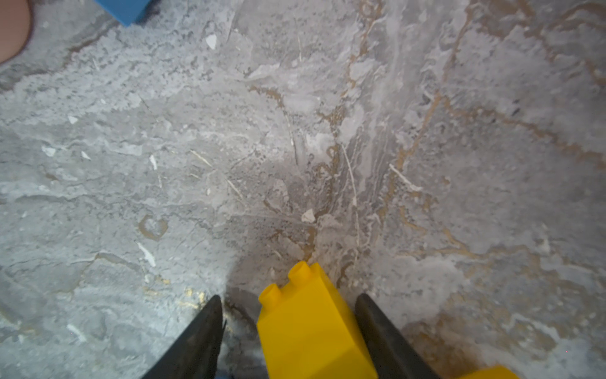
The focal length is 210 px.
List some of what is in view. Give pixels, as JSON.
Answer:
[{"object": "yellow lego", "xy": [311, 327]}]

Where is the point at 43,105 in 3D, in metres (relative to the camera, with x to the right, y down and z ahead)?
(-0.120, -0.037, 0.103)

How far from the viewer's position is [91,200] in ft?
0.340

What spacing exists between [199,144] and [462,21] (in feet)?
0.407

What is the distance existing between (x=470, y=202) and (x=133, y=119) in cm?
15.7

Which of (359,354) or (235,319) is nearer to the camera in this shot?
(359,354)

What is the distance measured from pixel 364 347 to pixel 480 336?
6.2cm

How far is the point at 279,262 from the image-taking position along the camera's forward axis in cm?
9.8

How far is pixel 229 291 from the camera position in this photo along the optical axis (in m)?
0.101

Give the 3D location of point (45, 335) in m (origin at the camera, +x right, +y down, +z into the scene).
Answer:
(-0.126, 0.073, 0.109)

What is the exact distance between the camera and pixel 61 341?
0.356 ft

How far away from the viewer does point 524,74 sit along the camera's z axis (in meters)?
0.088

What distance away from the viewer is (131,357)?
0.348 ft

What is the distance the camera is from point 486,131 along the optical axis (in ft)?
0.294

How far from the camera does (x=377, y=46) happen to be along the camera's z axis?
0.299 ft

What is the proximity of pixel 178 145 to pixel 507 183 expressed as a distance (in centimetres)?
14.6
